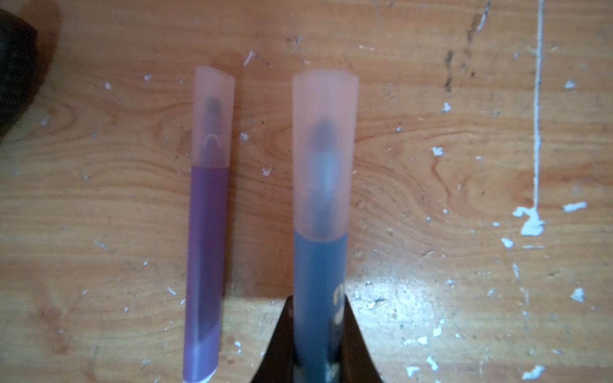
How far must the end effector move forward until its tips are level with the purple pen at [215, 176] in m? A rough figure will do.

roughly 0.02m

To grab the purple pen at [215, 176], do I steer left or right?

left

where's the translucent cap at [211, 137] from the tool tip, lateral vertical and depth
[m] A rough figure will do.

left 0.04m, up 0.06m and forward 0.03m

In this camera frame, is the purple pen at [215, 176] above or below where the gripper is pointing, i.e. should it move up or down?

up

